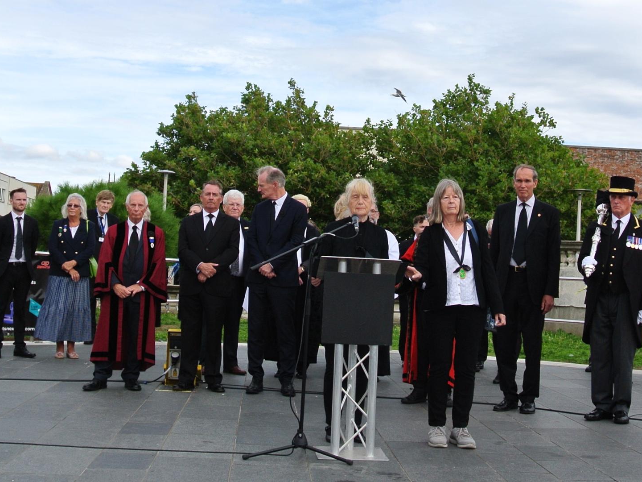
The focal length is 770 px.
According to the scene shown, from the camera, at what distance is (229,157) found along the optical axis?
3268 centimetres

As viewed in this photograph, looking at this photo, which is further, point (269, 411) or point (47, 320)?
point (47, 320)

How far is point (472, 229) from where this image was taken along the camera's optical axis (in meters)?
6.30

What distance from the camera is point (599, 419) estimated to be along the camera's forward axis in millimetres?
7254

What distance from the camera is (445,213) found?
610 centimetres

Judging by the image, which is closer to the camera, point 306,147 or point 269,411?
point 269,411

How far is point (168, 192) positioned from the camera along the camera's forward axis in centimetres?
3239

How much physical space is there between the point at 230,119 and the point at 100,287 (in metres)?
25.8

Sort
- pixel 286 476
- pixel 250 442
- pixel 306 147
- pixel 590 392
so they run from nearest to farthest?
pixel 286 476, pixel 250 442, pixel 590 392, pixel 306 147

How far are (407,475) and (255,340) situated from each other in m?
3.32

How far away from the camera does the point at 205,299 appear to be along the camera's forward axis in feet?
26.2

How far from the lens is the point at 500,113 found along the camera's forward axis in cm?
3148

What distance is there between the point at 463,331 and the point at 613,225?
240 centimetres

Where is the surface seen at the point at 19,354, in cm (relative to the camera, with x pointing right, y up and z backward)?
(-392, -147, -1004)

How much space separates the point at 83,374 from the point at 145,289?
1.58 metres

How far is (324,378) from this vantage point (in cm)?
609

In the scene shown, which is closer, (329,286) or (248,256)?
(329,286)

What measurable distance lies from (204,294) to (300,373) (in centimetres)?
191

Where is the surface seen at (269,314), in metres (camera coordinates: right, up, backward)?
(-0.57, -0.82, -8.63)

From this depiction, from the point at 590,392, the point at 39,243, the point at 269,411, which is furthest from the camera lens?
the point at 39,243

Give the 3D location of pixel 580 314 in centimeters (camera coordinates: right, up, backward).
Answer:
(556, -157, -1663)

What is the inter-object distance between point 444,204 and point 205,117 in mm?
29618

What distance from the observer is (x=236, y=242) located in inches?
322
